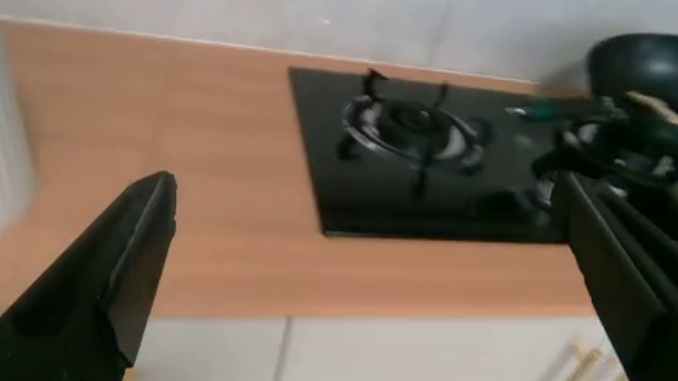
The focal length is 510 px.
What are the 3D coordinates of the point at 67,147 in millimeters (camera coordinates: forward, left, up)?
(592, 321, 51)

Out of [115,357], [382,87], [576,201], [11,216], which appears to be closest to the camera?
[115,357]

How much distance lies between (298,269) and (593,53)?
1.963 ft

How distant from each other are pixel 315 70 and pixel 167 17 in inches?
10.70

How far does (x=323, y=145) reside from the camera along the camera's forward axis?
714mm

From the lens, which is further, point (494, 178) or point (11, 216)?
point (494, 178)

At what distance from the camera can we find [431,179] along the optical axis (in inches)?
27.70

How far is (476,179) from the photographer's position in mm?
727

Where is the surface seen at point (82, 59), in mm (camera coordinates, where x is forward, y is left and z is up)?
(763, 390, 199)

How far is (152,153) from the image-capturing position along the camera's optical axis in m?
0.621

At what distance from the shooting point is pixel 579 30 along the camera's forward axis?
1028mm

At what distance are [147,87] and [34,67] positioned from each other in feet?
0.515

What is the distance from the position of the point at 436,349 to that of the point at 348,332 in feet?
0.406

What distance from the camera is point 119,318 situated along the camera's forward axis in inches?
3.56

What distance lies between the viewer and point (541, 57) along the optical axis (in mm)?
1064

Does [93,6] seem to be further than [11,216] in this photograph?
Yes

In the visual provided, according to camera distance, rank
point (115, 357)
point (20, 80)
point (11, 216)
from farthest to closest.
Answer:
point (20, 80), point (11, 216), point (115, 357)

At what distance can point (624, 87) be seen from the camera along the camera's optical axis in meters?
0.846

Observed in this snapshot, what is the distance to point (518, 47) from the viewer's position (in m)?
1.041

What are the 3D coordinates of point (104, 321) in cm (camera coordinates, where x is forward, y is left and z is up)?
(8.6, 4.0, -2.2)

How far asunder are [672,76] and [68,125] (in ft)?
3.007

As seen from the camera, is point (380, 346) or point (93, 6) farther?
point (93, 6)

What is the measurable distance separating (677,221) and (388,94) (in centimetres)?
46.3
